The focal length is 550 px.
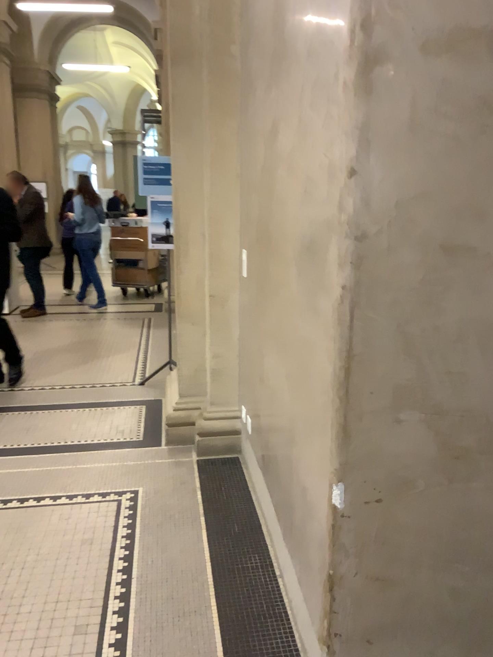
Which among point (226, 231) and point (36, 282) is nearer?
point (226, 231)

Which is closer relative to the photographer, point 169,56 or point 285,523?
point 285,523

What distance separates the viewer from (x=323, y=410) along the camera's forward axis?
152cm

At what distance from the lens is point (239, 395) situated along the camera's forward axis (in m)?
3.16

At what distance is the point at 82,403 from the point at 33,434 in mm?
553

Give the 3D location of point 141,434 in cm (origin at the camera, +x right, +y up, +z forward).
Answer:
(-69, -69, 356)

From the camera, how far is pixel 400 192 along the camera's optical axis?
1.28m

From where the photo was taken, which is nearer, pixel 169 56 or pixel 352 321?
pixel 352 321

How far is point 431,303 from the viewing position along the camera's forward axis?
4.37 ft

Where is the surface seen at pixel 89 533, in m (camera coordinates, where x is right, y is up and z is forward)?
(-0.72, -0.94, 2.50)

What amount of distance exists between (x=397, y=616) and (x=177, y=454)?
195 cm

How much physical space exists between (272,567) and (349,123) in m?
1.78

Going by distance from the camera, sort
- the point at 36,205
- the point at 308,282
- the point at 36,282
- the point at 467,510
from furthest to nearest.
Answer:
the point at 36,282
the point at 36,205
the point at 308,282
the point at 467,510

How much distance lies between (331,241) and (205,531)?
165cm

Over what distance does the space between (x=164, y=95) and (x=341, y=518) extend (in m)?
2.53

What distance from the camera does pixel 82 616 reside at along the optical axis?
2012 millimetres

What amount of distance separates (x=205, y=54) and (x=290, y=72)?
132 centimetres

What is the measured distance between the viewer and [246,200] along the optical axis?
8.77 ft

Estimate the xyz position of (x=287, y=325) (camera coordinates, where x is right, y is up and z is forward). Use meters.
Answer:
(0.14, 0.00, 1.97)

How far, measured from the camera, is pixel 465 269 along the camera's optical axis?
131 cm

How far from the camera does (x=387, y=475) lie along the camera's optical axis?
4.75 feet

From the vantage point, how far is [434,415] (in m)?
1.40

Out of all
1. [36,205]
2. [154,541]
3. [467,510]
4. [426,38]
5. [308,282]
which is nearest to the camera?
[426,38]
